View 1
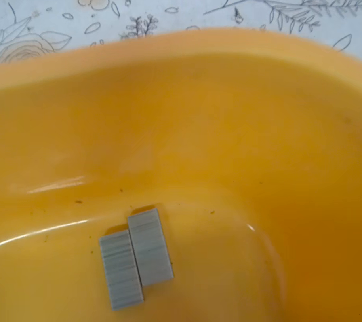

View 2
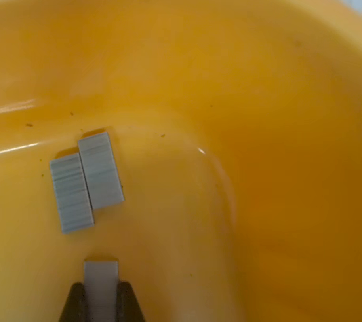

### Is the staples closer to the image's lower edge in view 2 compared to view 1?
no

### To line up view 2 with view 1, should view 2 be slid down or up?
down

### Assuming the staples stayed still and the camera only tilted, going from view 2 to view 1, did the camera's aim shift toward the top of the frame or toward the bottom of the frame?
toward the top of the frame

